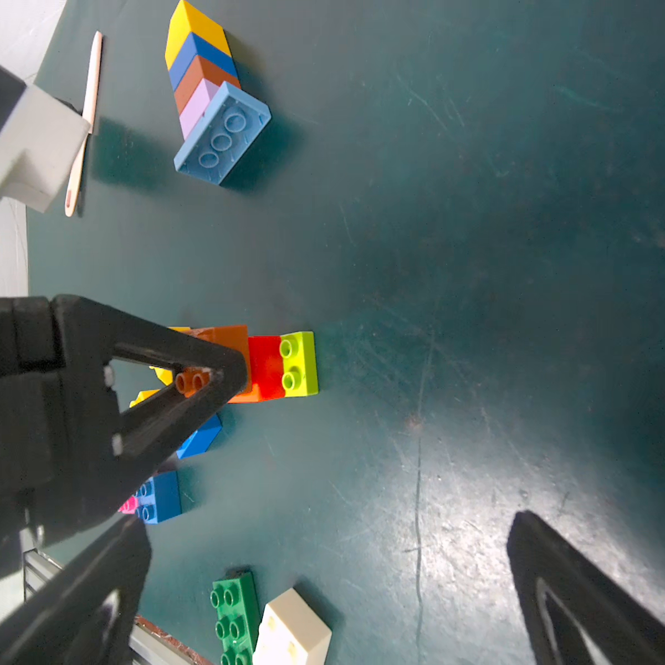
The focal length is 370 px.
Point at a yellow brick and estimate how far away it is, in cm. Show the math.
Pixel: (199, 26)
Endpoints: (168, 35), (219, 25)
Apparent size = sqrt((219 - 168)^2 + (35 - 25)^2) = 52 px
Actual size ≈ 3.6 cm
Depth = focal length * actual size / apparent size = 370 * 3.6 / 52 = 25.6 cm
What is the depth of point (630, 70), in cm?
12.1
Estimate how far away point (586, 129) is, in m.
0.128
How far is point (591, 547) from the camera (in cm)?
12.3
